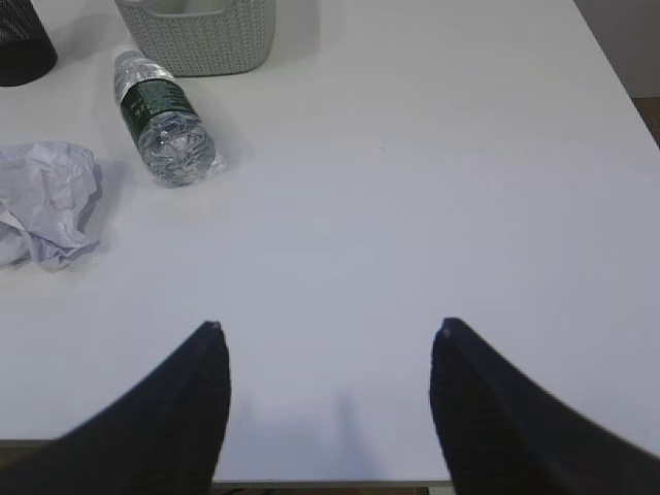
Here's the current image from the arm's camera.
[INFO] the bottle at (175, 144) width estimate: 55 millimetres
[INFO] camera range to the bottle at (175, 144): 410 millimetres
